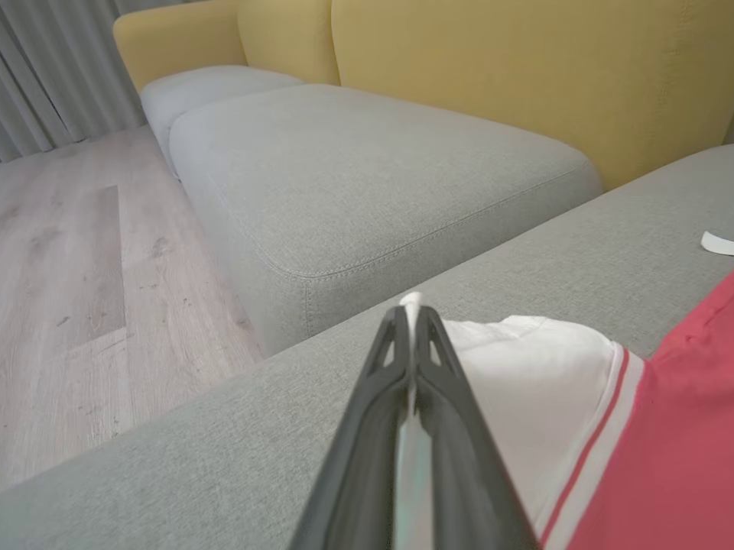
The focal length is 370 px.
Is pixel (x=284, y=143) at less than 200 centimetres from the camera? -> yes
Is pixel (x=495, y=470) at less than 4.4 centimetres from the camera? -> no
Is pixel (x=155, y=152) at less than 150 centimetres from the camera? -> no
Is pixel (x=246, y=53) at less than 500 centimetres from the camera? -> yes
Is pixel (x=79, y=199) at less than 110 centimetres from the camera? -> no
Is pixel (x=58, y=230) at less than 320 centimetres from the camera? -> yes
